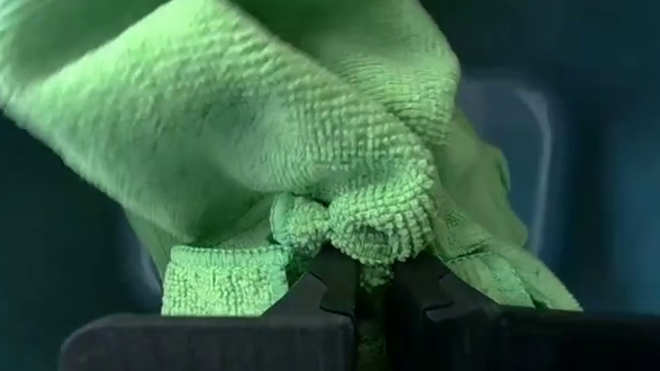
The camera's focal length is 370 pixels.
Checking: how far is point (x=223, y=232) from my camera right now (inches)? Format: JSON Answer: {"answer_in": 4.1}
The lime green towel located at (x=298, y=134) — depth (inches)? Format: JSON Answer: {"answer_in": 3.2}
Camera distance of point (x=105, y=15) (inches)? Format: JSON Answer: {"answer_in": 3.3}
Quick one: depth of point (x=242, y=96) (inches)? Format: JSON Answer: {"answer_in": 3.1}
What's the depth of point (x=95, y=92) in this frame (inches)? Format: JSON Answer: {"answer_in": 3.0}
